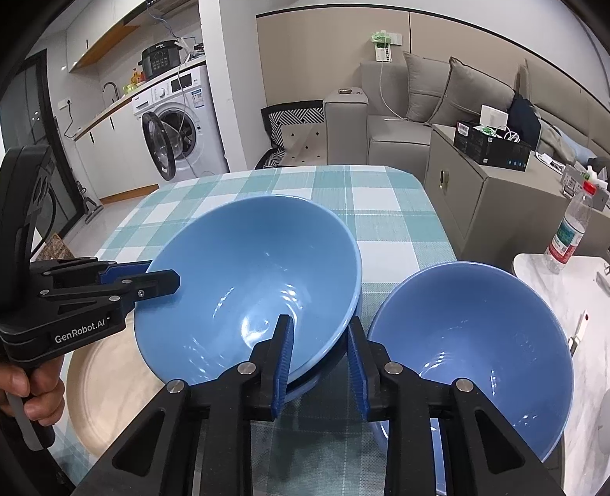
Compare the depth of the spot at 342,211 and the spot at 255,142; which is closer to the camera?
spot at 342,211
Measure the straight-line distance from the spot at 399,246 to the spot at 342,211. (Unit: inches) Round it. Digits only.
4
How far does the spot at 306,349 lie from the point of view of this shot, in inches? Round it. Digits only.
6
